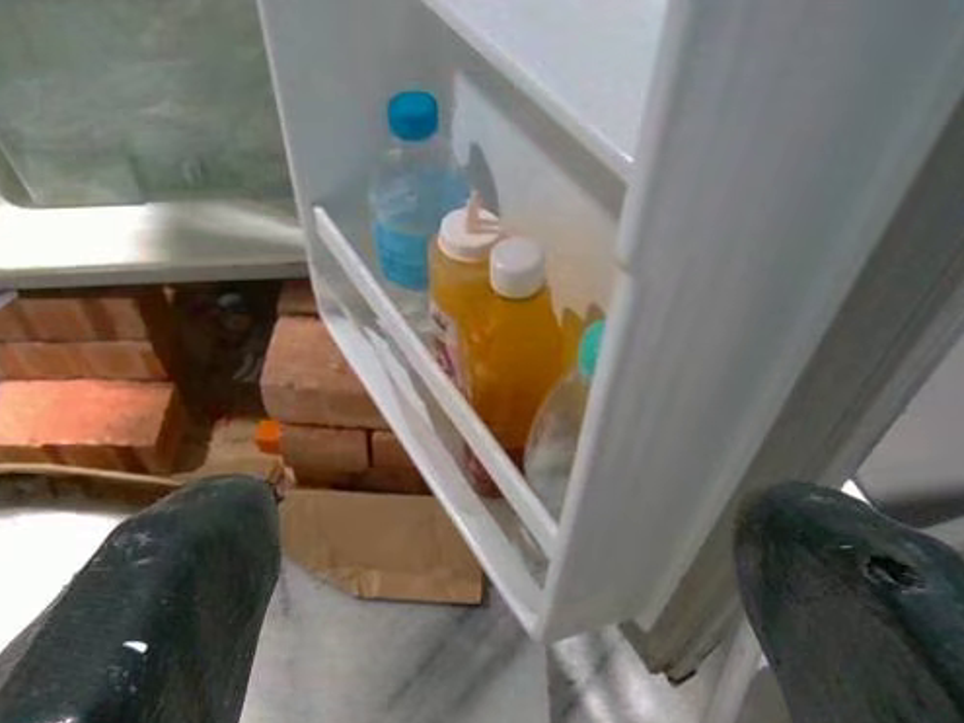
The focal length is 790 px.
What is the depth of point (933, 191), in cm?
23.0
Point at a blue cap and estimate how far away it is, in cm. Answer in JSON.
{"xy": [413, 108], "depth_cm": 44.5}
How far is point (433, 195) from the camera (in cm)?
48.1
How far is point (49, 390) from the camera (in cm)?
90.9
